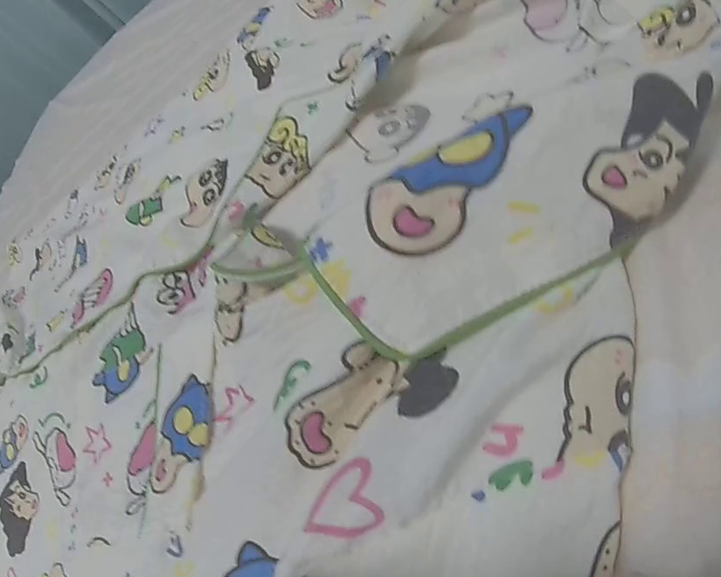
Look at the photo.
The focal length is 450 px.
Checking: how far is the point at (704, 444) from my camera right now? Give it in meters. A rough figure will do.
0.09
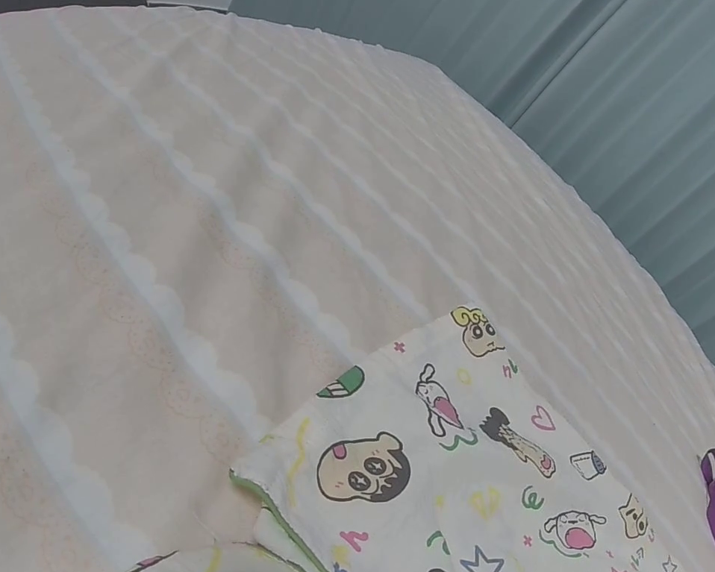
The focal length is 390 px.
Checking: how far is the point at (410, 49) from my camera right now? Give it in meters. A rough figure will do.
1.46
